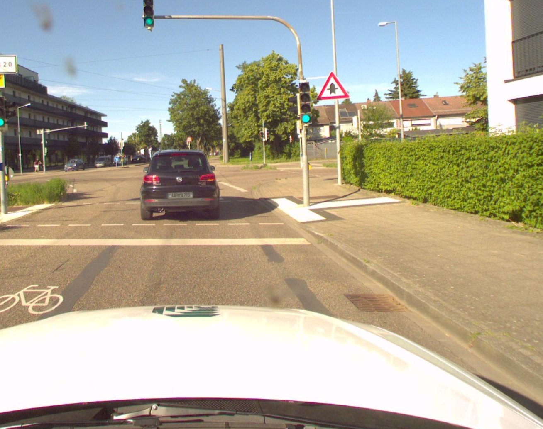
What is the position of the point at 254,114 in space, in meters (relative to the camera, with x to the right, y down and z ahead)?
(-1.82, -9.67, 39.51)

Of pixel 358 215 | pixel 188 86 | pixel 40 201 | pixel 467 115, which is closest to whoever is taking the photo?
pixel 358 215

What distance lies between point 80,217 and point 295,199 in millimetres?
6303

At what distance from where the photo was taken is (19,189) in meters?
13.3

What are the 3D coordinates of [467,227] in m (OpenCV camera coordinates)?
(3.15, 0.14, 7.81)

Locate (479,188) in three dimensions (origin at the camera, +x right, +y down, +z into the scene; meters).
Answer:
(3.72, -0.55, 8.61)

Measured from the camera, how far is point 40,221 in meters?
8.66

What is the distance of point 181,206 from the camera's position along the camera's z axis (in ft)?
28.7

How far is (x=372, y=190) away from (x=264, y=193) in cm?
337

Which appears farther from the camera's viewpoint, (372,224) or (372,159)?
(372,159)

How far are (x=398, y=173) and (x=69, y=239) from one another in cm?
854

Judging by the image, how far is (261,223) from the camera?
8925 millimetres

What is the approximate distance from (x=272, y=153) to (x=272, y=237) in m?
38.7

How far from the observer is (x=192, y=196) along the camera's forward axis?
837 centimetres

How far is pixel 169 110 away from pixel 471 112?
43.6 m

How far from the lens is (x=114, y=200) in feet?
42.8

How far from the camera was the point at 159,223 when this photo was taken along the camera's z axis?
8.66 metres

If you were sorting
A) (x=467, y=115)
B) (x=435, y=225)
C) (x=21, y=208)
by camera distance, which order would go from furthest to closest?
(x=467, y=115) > (x=21, y=208) > (x=435, y=225)

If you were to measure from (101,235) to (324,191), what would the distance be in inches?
330

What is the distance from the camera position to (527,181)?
24.2 ft

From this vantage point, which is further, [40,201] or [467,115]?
[467,115]

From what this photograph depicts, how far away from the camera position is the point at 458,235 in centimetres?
709

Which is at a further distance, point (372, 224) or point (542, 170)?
point (372, 224)
